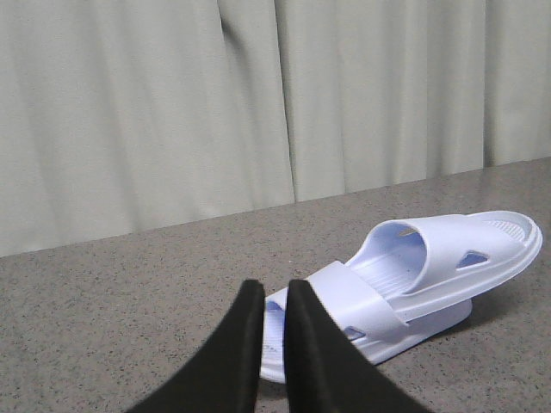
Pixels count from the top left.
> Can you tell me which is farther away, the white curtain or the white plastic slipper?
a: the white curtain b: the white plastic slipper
a
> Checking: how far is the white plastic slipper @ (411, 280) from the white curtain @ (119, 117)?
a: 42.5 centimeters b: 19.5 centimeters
a
